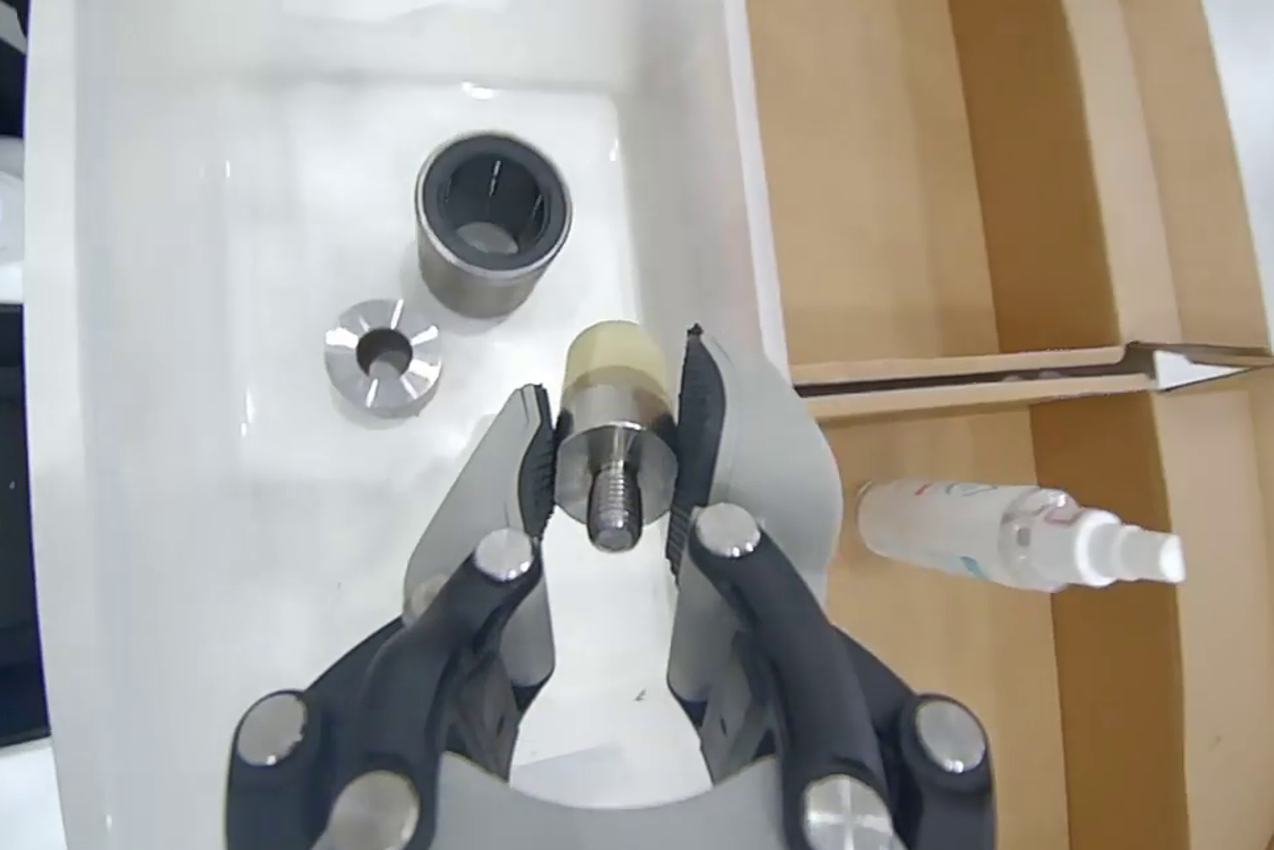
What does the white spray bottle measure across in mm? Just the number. 39
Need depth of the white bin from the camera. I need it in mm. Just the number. 224
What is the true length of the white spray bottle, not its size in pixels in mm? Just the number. 134
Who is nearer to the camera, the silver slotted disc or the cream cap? cream cap
